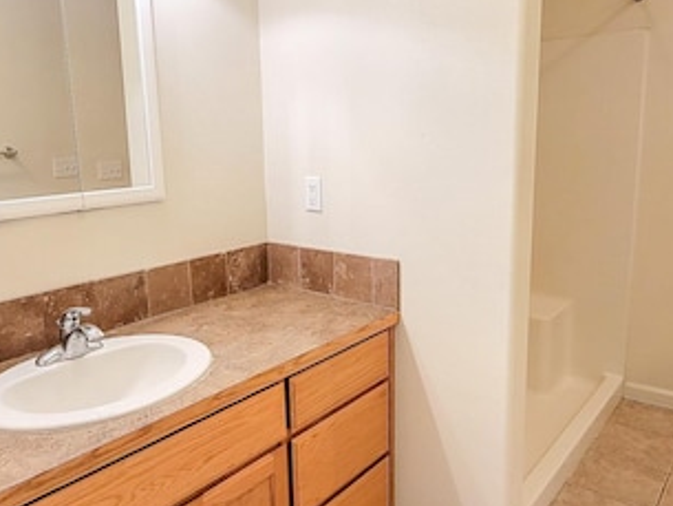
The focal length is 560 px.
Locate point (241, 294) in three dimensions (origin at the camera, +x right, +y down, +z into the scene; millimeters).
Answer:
(-315, 135, 1851)

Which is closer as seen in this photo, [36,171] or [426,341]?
[36,171]

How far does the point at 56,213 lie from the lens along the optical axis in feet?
4.62

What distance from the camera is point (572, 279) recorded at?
2.79 m

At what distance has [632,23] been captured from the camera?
2442 millimetres

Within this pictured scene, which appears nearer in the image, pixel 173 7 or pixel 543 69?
pixel 173 7

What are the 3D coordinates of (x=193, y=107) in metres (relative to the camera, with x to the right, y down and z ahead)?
(-0.44, -0.45, 1.68)

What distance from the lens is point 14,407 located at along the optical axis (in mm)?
1195

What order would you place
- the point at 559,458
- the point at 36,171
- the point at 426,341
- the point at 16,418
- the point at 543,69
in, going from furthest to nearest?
the point at 543,69
the point at 559,458
the point at 426,341
the point at 36,171
the point at 16,418

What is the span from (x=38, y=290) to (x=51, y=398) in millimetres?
283

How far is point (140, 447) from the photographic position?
104cm

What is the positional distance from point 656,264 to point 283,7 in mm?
2027

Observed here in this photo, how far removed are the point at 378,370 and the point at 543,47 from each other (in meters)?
1.94

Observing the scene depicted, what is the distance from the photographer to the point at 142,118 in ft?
5.12

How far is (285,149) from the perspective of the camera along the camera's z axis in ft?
6.10

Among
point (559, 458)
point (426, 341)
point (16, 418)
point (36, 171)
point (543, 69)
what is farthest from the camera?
point (543, 69)

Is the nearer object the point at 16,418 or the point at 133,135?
the point at 16,418

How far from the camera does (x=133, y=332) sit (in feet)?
4.99

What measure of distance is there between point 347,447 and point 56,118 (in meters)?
1.17

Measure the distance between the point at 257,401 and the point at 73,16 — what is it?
1.08 metres

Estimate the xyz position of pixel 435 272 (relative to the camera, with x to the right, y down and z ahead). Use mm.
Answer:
(279, 53, 1569)

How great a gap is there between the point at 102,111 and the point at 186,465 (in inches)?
37.2

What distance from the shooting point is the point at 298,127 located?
1806mm
